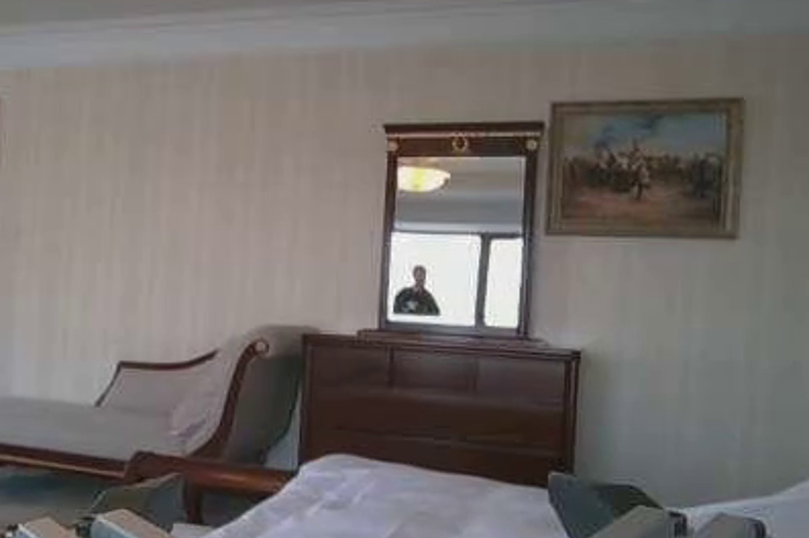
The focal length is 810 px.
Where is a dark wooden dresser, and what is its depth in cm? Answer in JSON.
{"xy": [439, 404], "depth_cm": 330.4}
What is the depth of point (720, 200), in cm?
341.6
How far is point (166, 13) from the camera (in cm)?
412.8
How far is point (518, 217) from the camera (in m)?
3.650
